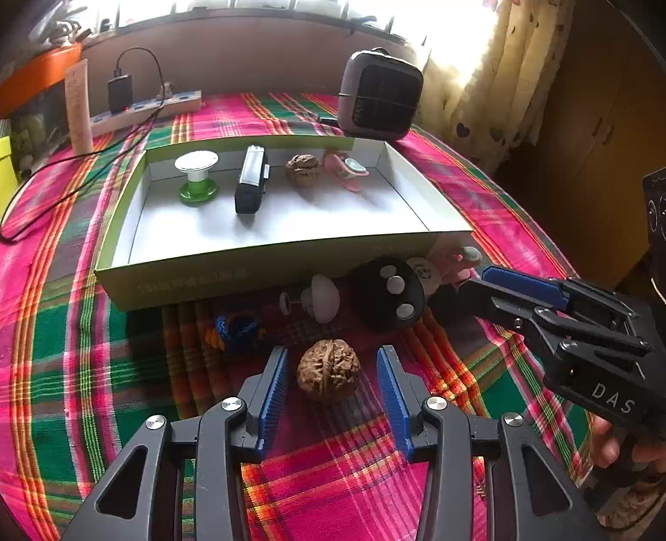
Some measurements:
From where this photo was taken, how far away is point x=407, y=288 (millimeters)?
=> 145 mm
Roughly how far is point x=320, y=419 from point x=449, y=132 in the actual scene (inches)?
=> 34.6 in
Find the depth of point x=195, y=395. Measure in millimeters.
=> 102 mm
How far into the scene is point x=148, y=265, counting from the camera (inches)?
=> 4.0 in
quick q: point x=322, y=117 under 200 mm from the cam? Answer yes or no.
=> no
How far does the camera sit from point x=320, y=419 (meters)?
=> 0.109 m
